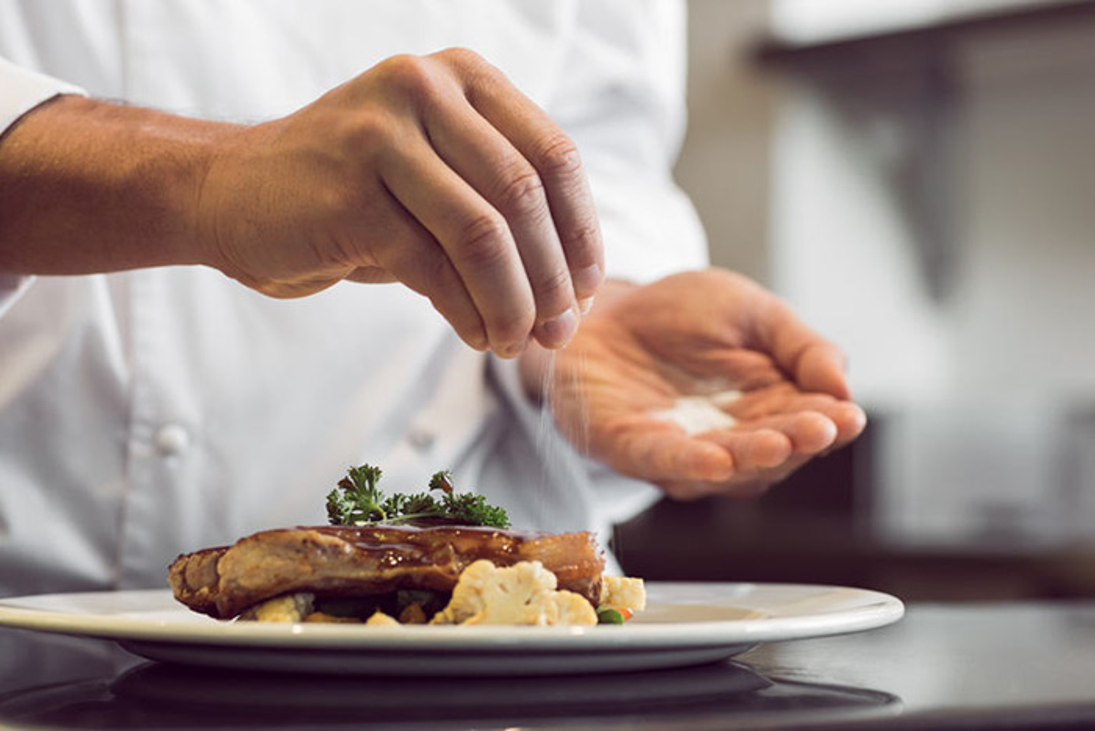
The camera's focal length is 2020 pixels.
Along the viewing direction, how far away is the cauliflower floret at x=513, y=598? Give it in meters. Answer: 0.631 meters
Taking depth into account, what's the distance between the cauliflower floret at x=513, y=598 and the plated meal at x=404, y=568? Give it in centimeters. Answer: 4.0 centimeters
